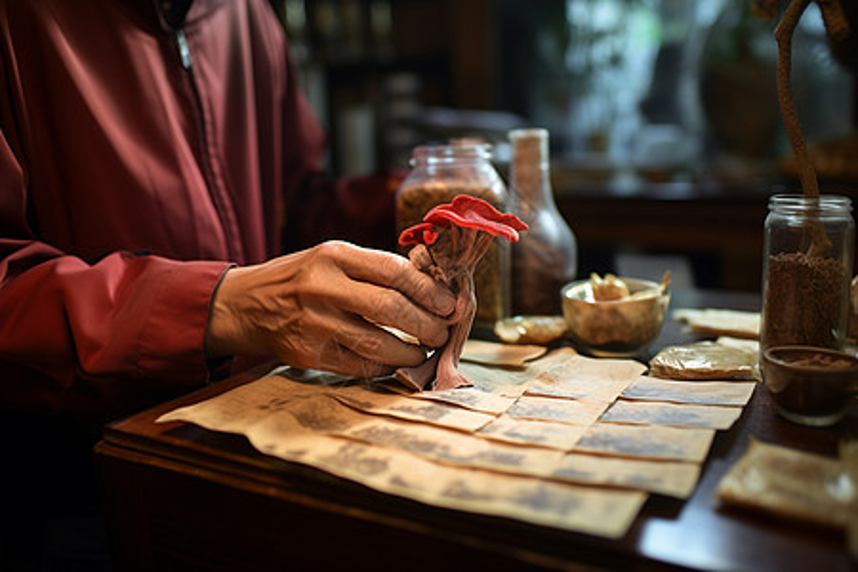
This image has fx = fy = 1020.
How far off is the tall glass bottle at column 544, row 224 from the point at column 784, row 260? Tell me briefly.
My estimate is 7.9 inches.

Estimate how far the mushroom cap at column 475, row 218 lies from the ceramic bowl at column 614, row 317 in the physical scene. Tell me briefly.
It comes to 5.6 inches.

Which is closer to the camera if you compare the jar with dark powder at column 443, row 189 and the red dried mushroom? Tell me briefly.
the red dried mushroom

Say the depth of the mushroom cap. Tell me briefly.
Looks like 24.2 inches.

